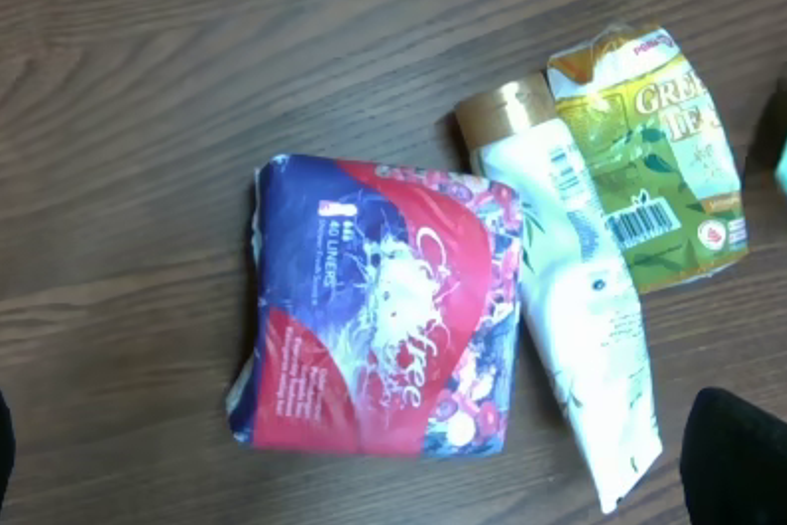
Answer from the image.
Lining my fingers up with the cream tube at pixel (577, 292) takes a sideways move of 4.7 inches right.
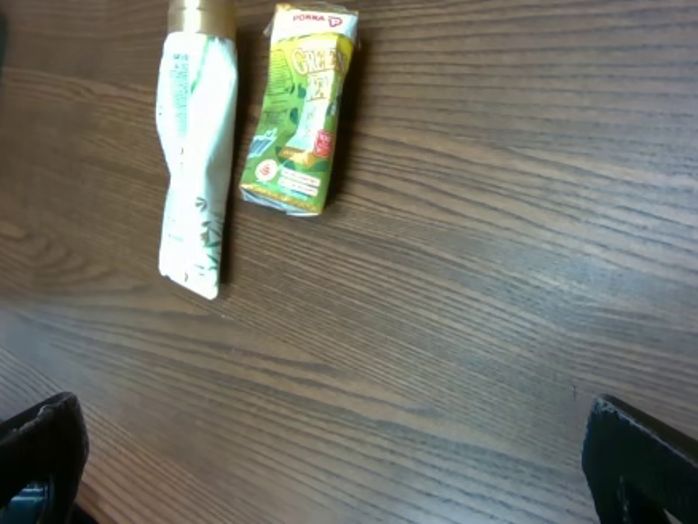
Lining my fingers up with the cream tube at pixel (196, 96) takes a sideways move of 3.8 inches left.
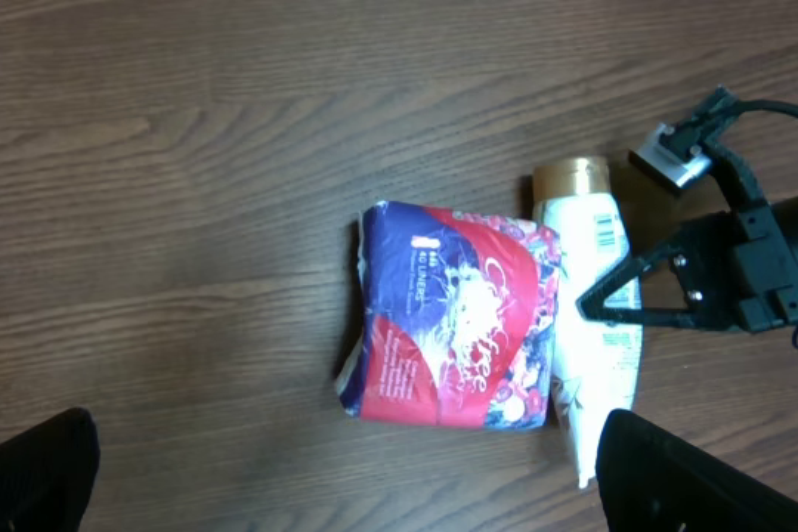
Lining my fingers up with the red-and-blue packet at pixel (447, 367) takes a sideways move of 2.4 inches right.
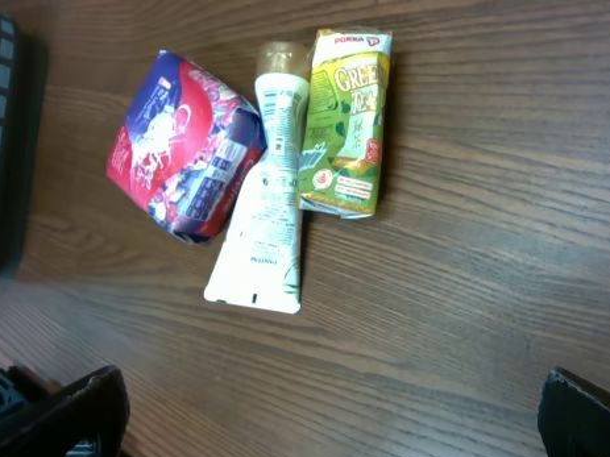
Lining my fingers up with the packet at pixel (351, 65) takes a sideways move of 0.5 inches right.
